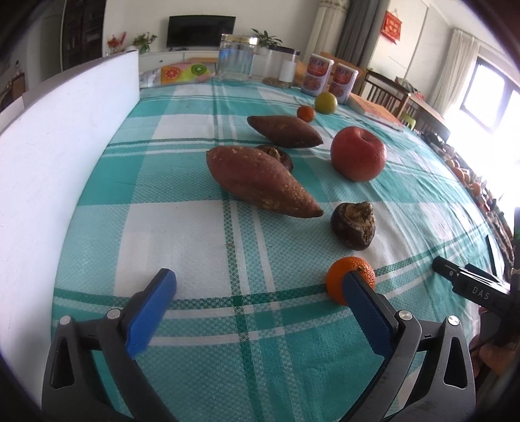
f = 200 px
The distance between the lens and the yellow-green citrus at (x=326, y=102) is 0.345 m.
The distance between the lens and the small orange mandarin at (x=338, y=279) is 0.116 m.
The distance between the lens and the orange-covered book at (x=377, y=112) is 0.473 m.
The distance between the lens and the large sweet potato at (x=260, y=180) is 0.137 m.
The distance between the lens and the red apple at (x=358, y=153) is 0.183 m.
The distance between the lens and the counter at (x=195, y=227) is 0.138 m.
